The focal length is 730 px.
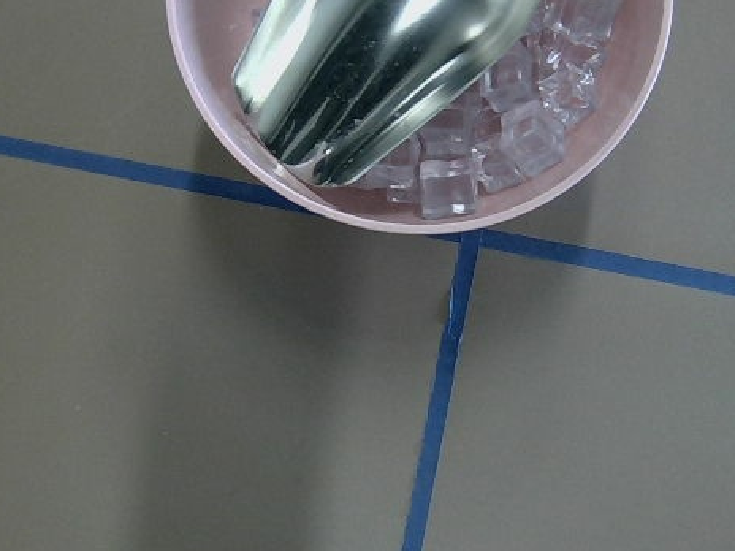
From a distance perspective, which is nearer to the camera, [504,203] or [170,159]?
[504,203]

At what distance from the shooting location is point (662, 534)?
365 mm

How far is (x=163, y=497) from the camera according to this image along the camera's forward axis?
1.227 ft

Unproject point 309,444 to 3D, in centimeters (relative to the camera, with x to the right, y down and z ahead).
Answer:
(-2.9, 8.6, 37.3)

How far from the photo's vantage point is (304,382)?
376mm

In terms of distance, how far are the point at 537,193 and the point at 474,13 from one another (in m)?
0.08

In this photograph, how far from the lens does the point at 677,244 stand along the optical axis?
37.5 cm

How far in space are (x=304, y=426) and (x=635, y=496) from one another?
17.1 centimetres

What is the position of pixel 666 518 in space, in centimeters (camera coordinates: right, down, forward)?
(15.0, 12.3, 36.5)

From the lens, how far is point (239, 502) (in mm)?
372

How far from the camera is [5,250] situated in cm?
38.6

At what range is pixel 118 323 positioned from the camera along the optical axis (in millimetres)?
381

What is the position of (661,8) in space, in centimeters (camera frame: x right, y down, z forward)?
(11.8, -10.8, 29.1)

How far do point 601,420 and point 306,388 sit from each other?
0.495 ft

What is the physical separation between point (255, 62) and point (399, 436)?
19.3 cm

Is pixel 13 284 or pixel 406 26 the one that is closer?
pixel 406 26

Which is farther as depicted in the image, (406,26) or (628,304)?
(628,304)

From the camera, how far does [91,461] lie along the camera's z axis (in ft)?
1.24

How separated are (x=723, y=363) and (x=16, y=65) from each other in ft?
1.31

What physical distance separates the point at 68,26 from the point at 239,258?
15.5 cm

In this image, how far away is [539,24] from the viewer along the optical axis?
13.27 inches
